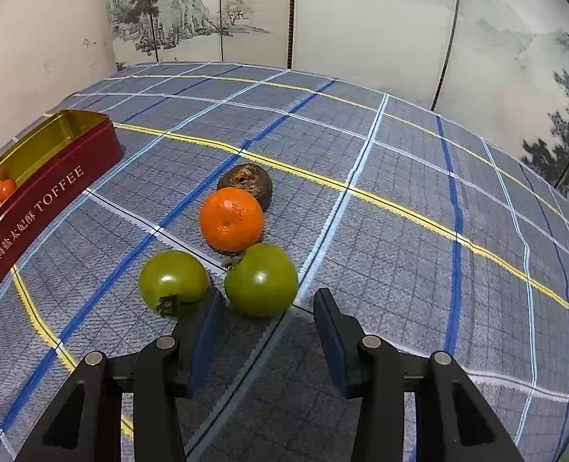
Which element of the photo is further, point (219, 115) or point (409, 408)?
point (219, 115)

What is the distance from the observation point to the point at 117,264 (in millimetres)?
138

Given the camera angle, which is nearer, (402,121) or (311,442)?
(311,442)

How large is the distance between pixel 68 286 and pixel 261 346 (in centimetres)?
13.8

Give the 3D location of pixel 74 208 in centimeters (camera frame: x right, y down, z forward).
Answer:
(-19.0, -2.0, 16.8)

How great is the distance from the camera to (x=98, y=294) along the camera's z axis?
122 millimetres

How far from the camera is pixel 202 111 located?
0.287 meters

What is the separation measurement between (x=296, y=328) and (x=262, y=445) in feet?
0.213

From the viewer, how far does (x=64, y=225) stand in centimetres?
15.4

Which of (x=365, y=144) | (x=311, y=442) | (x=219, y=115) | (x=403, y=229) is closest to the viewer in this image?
(x=311, y=442)

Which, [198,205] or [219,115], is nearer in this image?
[198,205]

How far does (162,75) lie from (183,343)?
58.1 cm

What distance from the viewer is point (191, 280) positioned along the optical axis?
0.351ft

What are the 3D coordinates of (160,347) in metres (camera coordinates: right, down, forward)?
(-0.040, 0.038, 0.068)

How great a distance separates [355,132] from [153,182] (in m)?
0.224

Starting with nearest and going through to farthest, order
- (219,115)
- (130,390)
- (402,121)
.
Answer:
(130,390) → (219,115) → (402,121)

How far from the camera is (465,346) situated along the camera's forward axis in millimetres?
116

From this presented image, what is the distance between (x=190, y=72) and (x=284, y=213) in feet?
1.521

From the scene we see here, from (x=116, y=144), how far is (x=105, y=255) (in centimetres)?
13.2

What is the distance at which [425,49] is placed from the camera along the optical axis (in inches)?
19.35

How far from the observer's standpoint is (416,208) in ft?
0.629

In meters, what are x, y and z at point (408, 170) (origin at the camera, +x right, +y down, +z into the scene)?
(0.127, -0.061, 0.227)

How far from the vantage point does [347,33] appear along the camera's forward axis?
565mm
